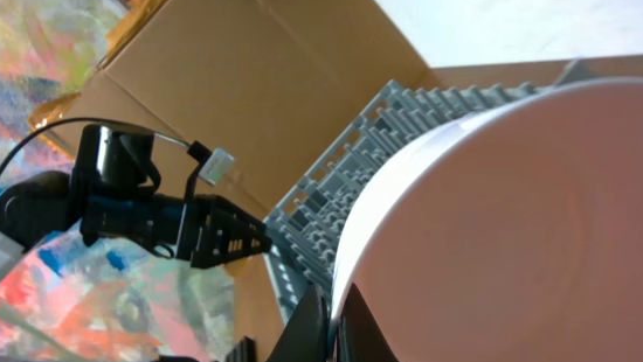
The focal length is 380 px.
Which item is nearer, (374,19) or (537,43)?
(537,43)

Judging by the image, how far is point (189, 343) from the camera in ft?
3.673

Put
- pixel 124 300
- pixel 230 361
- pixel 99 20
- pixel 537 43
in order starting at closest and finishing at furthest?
pixel 537 43
pixel 230 361
pixel 99 20
pixel 124 300

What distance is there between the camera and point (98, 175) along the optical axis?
1.356 feet

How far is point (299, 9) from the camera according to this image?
2.975 ft

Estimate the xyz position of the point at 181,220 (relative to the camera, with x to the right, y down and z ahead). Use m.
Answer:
(-0.156, 0.044, 0.424)

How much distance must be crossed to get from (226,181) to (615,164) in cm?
94.7

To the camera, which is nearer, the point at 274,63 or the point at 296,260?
the point at 296,260

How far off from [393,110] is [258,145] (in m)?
0.383

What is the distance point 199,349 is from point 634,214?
1.218 metres

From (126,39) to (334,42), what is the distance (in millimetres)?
486

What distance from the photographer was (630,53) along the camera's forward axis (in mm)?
497

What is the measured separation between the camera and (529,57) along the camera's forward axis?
0.666 metres

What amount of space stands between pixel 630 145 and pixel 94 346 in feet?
4.288

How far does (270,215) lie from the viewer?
84.5 cm

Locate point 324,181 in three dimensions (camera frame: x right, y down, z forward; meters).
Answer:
(0.007, 0.001, 0.849)

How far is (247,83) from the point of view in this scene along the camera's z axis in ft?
3.063

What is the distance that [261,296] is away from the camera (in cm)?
85.1

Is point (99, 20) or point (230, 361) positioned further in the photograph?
point (99, 20)

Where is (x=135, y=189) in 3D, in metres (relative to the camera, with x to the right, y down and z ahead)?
(-0.211, 0.010, 0.430)

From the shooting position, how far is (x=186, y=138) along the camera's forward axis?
0.944m

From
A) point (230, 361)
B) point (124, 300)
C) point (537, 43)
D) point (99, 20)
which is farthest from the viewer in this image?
point (124, 300)

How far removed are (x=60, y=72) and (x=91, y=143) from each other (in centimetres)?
62.0
